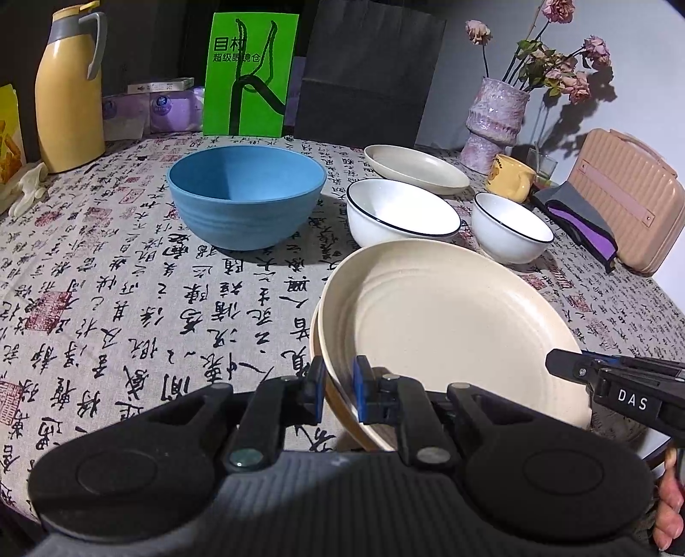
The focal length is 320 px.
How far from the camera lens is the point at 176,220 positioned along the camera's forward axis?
32.0 cm

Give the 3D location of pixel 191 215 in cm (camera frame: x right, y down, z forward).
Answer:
(-12.3, -5.7, 23.7)

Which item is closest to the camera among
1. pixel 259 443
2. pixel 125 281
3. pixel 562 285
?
pixel 259 443

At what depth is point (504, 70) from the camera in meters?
1.019

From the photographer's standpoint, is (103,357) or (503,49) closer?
(103,357)

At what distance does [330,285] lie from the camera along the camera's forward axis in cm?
18.9

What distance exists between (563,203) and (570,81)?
0.290 m

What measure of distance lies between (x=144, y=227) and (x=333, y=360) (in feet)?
0.898

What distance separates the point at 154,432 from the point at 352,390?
4.08 inches

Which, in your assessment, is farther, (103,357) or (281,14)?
(281,14)

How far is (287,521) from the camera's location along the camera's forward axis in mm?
41

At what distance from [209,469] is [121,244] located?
307mm

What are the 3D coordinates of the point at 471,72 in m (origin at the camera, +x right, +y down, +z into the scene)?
(0.658, -1.071, 1.250)

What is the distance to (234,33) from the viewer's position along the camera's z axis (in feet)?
1.498

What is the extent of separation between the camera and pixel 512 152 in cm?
103.4

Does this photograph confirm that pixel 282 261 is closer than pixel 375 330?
No

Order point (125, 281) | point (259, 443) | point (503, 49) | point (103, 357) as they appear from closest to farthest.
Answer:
point (259, 443) < point (103, 357) < point (125, 281) < point (503, 49)

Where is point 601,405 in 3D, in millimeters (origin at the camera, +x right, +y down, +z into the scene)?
(152, 70, 130)

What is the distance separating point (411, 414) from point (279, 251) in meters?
0.253

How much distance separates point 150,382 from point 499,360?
244 millimetres

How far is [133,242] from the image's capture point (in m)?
0.276

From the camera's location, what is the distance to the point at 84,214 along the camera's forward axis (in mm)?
294

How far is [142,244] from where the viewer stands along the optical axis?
0.278 m
